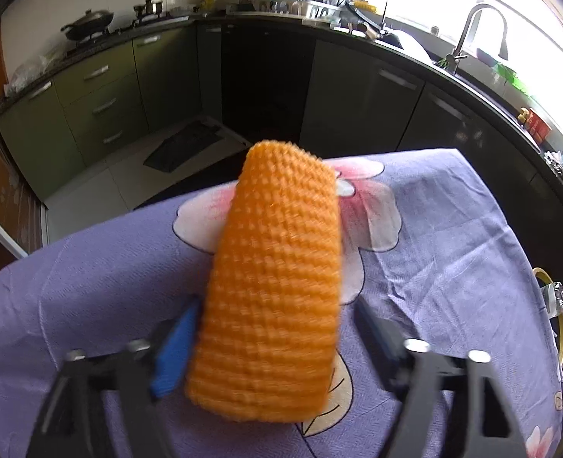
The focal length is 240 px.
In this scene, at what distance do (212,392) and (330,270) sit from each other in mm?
74

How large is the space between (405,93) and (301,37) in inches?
16.72

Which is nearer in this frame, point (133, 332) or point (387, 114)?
point (133, 332)

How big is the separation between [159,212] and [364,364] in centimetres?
16.2

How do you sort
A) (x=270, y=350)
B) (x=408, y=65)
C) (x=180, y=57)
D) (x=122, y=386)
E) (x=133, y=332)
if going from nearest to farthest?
(x=122, y=386) → (x=270, y=350) → (x=133, y=332) → (x=408, y=65) → (x=180, y=57)

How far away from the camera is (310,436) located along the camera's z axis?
9.0cm

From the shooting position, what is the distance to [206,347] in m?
0.085

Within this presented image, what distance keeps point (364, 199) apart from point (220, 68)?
1.310 meters

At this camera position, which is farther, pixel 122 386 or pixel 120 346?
pixel 120 346

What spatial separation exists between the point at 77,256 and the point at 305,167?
0.157 m

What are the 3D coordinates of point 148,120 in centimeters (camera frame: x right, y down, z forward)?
(-82.6, -68.6, 120.4)

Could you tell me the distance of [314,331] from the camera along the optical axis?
0.089 m

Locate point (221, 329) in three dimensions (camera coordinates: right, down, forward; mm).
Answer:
(-24, 40, 88)

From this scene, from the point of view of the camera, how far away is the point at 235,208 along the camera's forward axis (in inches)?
4.27

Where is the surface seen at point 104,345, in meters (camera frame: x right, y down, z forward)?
(-0.104, 0.067, 0.097)

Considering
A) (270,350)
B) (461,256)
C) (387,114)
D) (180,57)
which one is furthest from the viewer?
(180,57)

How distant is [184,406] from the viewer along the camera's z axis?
9.2 centimetres

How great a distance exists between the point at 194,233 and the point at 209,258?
0.018 meters

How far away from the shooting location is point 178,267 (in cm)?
12.5

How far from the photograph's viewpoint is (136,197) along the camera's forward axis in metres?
1.062

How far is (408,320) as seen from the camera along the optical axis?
0.134 metres

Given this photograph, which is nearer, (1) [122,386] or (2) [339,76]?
(1) [122,386]

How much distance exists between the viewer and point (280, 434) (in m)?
0.090
